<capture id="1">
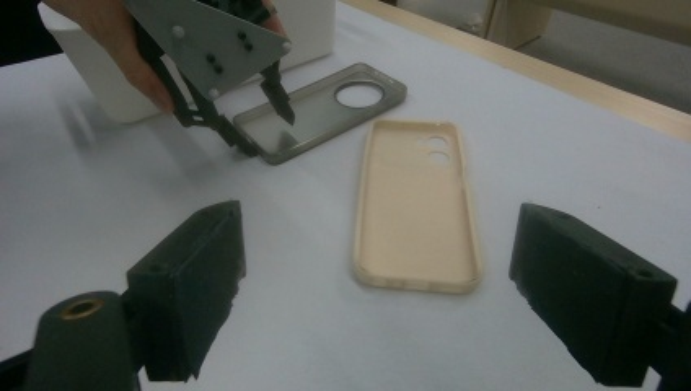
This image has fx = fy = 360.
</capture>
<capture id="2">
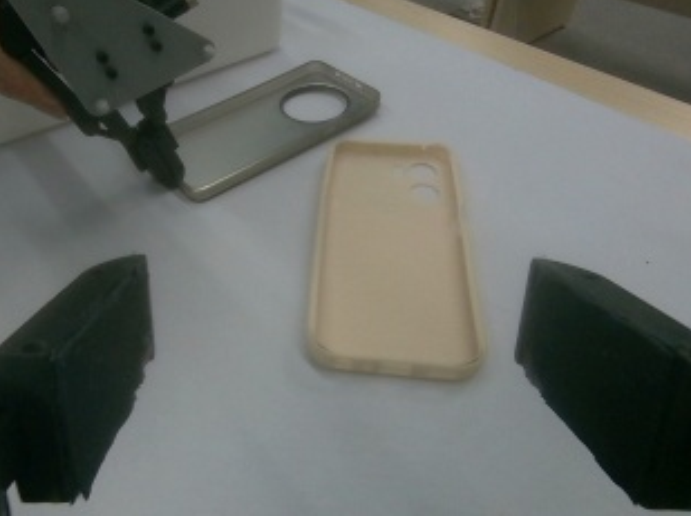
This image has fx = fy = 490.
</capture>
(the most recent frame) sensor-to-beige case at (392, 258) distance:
26.5 cm.
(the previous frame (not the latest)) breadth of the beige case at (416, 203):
8.4 cm.
